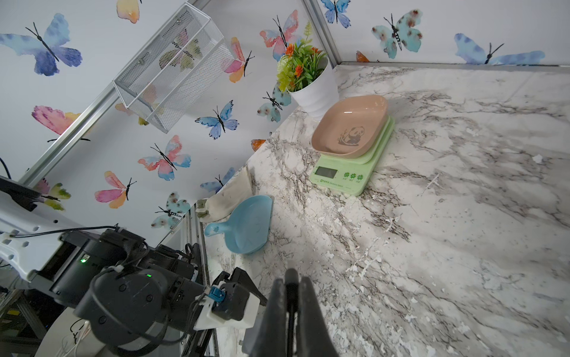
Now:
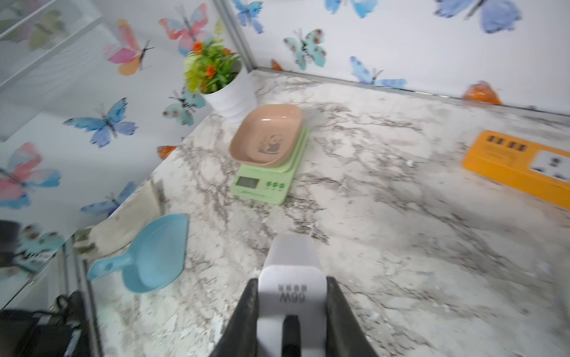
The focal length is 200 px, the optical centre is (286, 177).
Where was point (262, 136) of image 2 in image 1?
[343, 128]
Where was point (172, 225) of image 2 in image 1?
[260, 204]
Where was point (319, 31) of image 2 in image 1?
[415, 12]
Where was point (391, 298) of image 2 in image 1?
[490, 315]
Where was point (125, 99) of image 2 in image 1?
[232, 101]
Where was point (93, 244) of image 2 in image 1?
[207, 212]
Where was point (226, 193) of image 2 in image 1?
[306, 181]
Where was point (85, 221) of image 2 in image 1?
[202, 194]
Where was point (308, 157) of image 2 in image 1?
[392, 149]
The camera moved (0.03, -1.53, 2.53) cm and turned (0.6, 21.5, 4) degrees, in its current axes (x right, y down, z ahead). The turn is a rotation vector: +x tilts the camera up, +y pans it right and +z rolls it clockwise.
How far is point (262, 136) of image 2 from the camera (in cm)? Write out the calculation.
Match in image 1: (343, 128)
Lens distortion: small
With the camera's turn undone = (343, 128) rotated by (-0.6, -21.5, -4) degrees = (263, 131)
Shift in y = 131 − 136 = -5 px, too small to triangulate
Depth ≈ 43.7 cm
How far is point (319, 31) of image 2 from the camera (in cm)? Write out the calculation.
Match in image 1: (415, 12)
Lens distortion: small, but non-square pixels can throw off triangulation
Depth ≈ 47.8 cm
